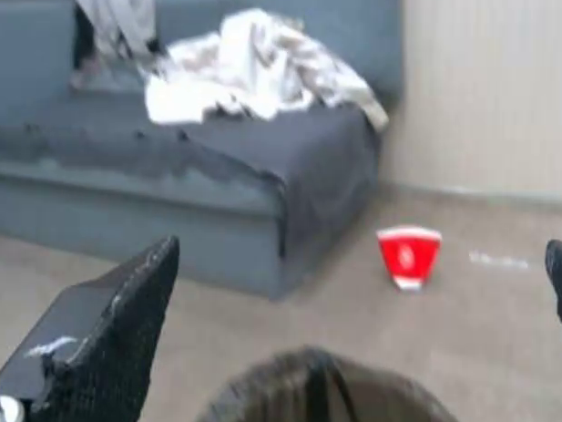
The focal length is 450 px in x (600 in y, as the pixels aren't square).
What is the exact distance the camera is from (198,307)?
110.5cm

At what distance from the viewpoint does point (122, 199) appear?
1.253m

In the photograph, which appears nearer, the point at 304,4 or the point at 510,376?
the point at 510,376

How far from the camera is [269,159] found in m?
0.995

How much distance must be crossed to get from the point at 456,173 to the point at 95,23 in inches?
57.32

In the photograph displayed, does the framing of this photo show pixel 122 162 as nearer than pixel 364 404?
No

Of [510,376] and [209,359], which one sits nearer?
[510,376]

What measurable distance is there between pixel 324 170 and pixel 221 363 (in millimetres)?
428

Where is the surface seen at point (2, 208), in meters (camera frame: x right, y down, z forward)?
(-0.932, -0.003, 1.560)

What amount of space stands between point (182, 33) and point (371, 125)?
2.578 feet

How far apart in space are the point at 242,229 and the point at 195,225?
0.473 ft

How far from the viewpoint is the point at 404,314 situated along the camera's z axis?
3.260 ft

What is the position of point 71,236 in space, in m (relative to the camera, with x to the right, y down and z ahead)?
(-0.642, 0.062, 1.418)

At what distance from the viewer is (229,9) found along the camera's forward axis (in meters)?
1.579

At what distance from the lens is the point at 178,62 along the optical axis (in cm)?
146.3

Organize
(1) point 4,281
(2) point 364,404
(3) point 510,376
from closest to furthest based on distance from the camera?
(2) point 364,404, (3) point 510,376, (1) point 4,281

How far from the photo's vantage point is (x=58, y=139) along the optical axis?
1.286 metres

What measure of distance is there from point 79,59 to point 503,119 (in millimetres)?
1618

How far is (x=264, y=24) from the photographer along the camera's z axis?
1333mm

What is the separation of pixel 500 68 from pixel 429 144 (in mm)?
288

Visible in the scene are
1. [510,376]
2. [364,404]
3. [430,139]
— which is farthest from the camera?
[430,139]

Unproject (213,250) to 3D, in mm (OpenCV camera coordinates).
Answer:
(-166, 77, 1138)

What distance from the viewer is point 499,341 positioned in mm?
879
